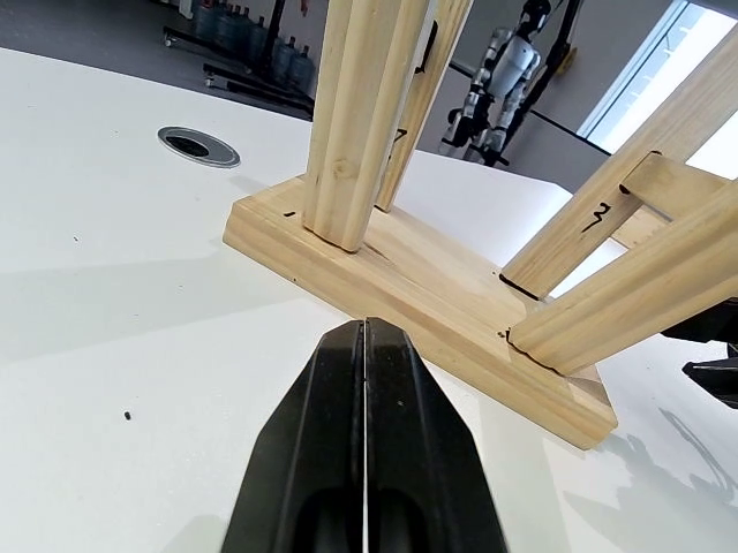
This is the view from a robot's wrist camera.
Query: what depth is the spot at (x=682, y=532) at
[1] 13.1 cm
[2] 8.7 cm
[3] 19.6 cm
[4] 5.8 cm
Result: 3
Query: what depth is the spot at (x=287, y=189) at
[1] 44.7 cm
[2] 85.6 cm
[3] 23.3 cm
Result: 3
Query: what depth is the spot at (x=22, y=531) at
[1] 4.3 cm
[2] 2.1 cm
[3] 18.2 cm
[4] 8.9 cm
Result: 4
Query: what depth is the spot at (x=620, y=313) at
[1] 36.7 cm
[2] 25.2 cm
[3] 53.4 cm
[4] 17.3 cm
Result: 4
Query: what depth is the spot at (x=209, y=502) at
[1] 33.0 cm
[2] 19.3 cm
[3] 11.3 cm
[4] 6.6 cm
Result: 3
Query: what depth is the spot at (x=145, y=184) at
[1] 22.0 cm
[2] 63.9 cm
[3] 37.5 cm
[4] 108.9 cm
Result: 1
